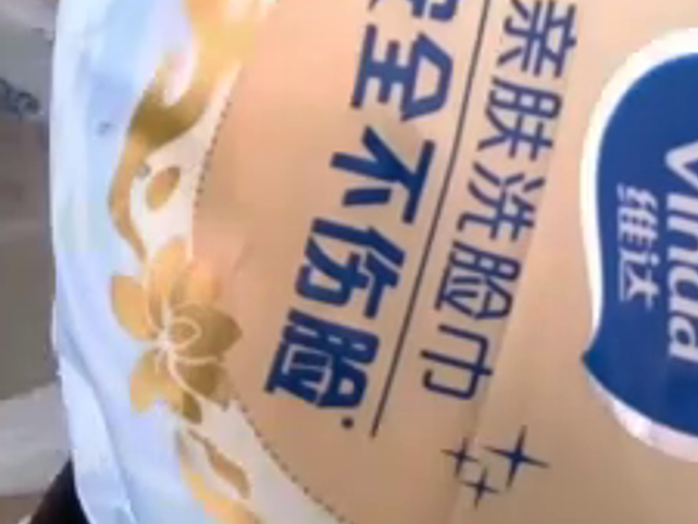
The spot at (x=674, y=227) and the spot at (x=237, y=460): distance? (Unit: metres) Just about 0.034 metres.
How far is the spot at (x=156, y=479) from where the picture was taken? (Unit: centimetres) Somewhere near 7.4 centimetres.
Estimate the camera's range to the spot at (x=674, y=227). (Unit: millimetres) I'd estimate 64 millimetres.
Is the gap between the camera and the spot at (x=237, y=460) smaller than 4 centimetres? nope
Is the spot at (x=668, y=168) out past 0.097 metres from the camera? nope
